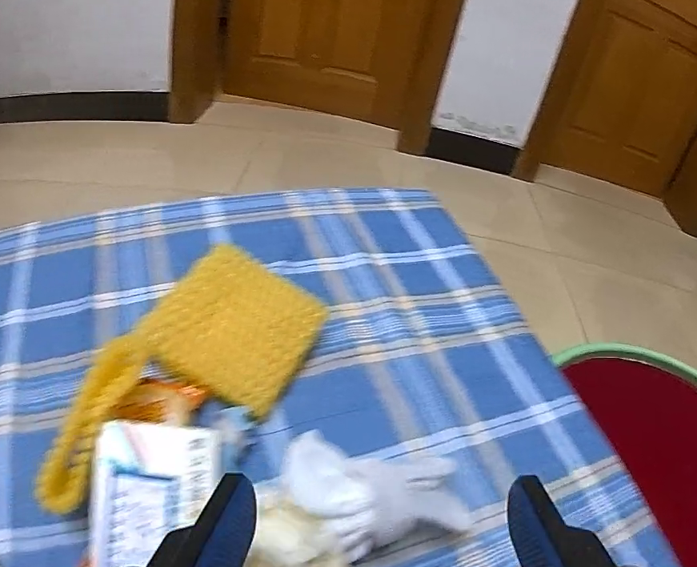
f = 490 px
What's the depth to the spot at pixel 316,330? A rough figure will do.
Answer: 27 centimetres.
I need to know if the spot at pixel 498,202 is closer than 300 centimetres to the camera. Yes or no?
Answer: Yes.
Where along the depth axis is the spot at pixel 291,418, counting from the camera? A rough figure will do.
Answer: 25 centimetres.
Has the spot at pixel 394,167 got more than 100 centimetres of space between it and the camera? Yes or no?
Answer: Yes.
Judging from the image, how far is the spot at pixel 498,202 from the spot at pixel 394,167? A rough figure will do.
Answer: 38 centimetres.
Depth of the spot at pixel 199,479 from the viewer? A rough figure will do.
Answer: 18 centimetres.
